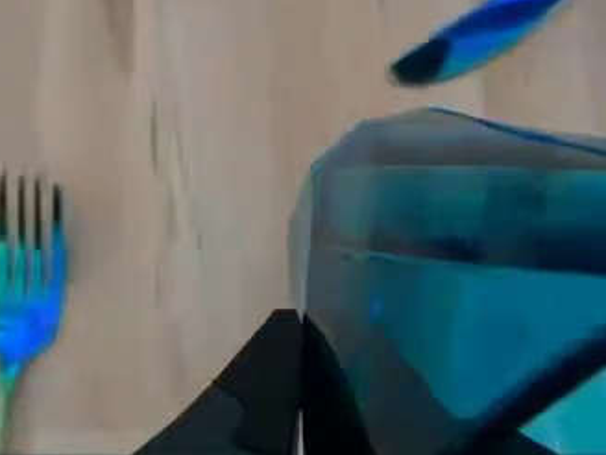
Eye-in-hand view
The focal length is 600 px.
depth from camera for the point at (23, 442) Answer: Approximately 198 millimetres.
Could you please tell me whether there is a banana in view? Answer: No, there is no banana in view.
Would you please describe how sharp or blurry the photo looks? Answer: The photo looks rather soft and blurry, with little fine detail.
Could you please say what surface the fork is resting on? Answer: The fork is on a light, wood-grained surface.
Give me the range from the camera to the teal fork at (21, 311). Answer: Approximately 203 millimetres.
